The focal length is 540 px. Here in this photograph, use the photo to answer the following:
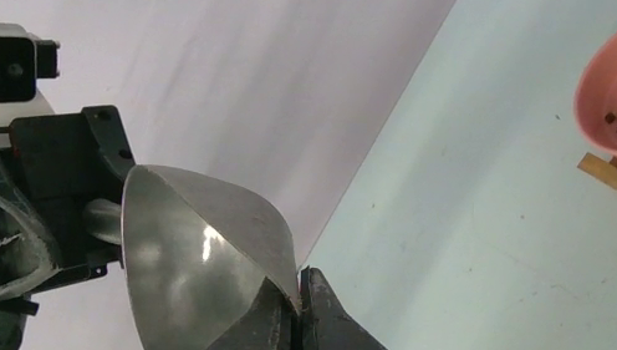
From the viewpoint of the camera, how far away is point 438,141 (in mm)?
674

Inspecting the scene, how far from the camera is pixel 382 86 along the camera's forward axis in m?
0.83

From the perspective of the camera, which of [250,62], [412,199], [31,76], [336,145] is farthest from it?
[336,145]

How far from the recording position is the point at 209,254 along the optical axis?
0.19m

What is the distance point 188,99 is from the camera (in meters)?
0.73

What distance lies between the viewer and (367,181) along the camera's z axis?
0.77 meters

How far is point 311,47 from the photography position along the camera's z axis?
770 millimetres

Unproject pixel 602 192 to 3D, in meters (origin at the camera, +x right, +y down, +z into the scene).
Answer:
(0.259, 0.016, 0.472)

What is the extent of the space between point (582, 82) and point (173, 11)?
47.8 centimetres

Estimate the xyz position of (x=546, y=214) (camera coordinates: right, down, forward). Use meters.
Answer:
(0.226, 0.038, 0.509)

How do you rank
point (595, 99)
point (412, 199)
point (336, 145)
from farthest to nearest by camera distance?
point (336, 145) → point (412, 199) → point (595, 99)

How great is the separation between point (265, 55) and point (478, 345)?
0.47m

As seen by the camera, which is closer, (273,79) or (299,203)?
(273,79)

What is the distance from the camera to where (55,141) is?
1.009 ft

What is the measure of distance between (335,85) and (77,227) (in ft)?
1.84

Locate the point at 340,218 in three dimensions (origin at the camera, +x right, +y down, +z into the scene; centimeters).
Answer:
(4.6, 6.5, 78.9)

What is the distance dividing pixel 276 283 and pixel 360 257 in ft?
2.00

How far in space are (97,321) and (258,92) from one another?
0.44 metres

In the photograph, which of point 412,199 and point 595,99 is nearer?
point 595,99

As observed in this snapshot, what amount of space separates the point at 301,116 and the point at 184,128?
17.3cm

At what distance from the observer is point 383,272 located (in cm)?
66.6

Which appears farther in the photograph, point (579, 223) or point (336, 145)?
point (336, 145)

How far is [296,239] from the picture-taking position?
0.85m
